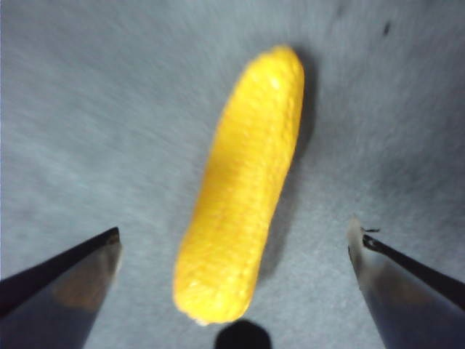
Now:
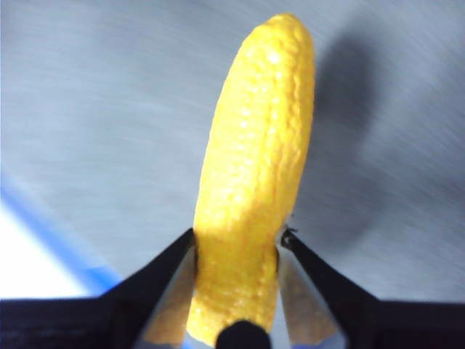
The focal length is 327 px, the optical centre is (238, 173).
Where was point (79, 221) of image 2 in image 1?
out of view
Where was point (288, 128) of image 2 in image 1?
moved
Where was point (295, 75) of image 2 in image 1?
moved
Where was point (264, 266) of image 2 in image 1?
moved
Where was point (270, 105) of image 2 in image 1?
moved
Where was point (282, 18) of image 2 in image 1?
moved
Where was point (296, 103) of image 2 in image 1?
moved
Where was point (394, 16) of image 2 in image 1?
out of view
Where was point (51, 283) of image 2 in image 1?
out of view
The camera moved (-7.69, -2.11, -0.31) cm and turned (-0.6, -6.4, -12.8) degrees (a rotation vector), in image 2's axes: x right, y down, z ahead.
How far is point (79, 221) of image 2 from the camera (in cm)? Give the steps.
In image 1: out of view, so can't triangulate
Depth ≈ 25.2 cm
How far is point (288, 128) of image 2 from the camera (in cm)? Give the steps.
In image 1: it moved, so can't triangulate
Depth ≈ 10.8 cm
